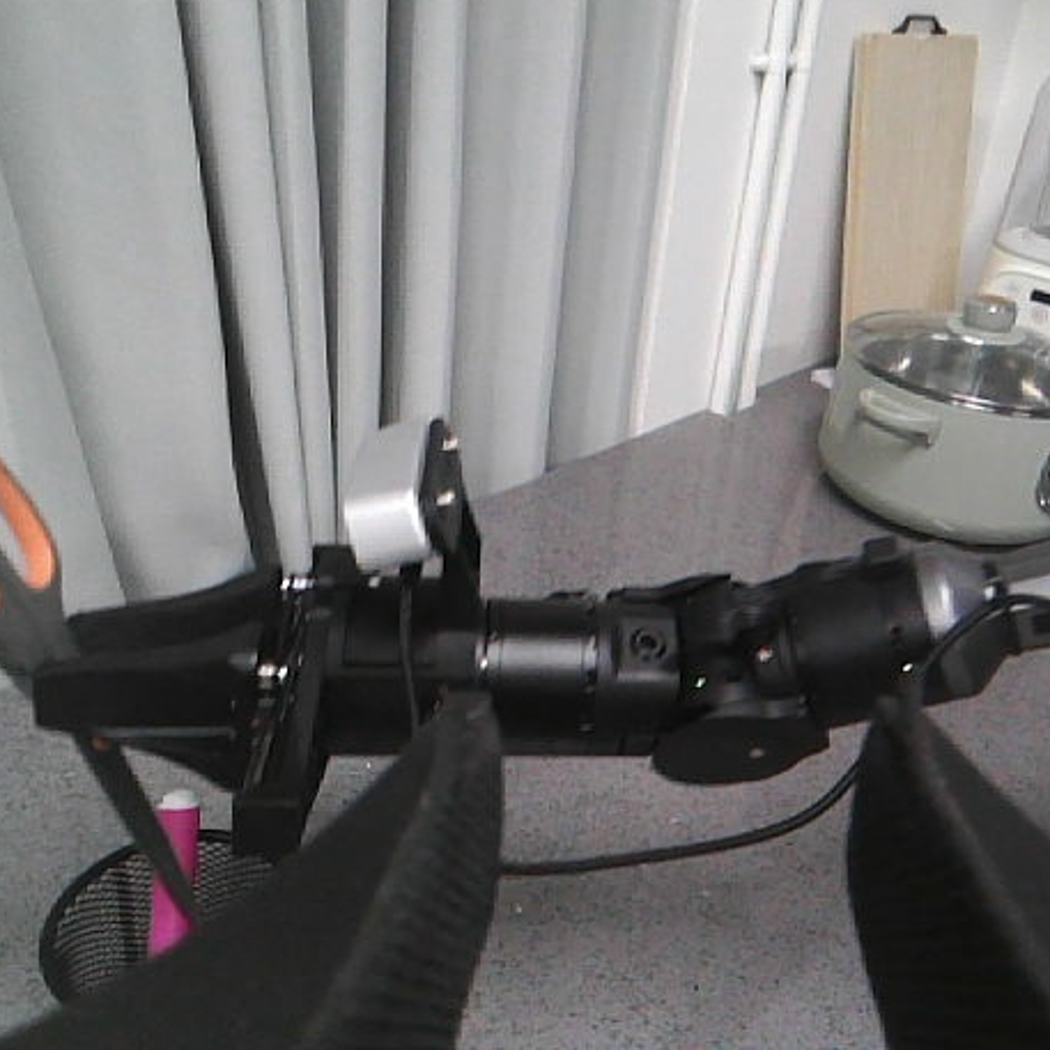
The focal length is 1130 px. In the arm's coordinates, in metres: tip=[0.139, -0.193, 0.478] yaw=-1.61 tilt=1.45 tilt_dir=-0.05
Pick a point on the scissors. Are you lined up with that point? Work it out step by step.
Scissors: pixel (10, 619)
Spot straight below the gripper: below the image
Error right in the image ≈ -0.184 m
Error up in the image ≈ 0.189 m
Image right, in the arm's axes = (cos(yaw), sin(yaw)) = (cos(-1.61), sin(-1.61)) = (-0.039, -0.999)
Image up, in the arm's axes = (-sin(yaw), cos(yaw)) = (0.999, -0.039)
Move = error right × image right + error up × image up = -0.184 × (-0.039, -0.999) + 0.189 × (0.999, -0.039) = (0.196, 0.176) m
Target = tip + move = (0.139, -0.193) + (0.196, 0.176) = (0.335, -0.017) m
Distance to move = √(0.196² + 0.176²) = 0.263 m
Lined up (within 0.02 m)? 0.263 ≥ 0.02, so no
